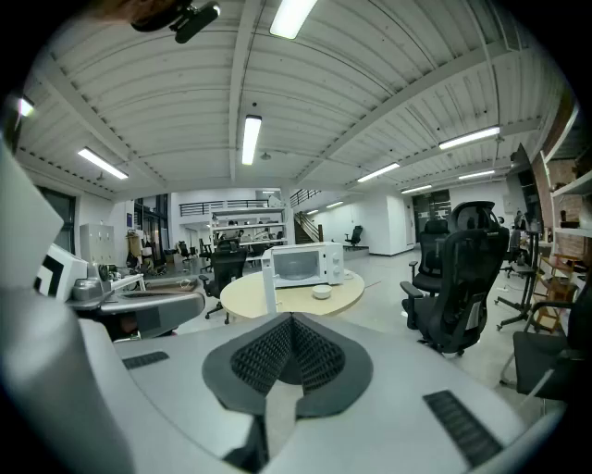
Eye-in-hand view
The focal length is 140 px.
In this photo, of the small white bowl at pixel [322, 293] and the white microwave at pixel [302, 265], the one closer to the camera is the small white bowl.
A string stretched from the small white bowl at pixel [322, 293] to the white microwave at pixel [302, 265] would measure 0.31 metres.
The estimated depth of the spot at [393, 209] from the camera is 4.60 metres.
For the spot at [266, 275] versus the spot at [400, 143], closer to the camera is the spot at [266, 275].
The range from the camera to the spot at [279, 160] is 3.09 metres.
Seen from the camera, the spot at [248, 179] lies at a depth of 3.75 metres.
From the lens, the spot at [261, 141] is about 2.27 metres away.
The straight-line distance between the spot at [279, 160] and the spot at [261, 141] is 0.86 metres.
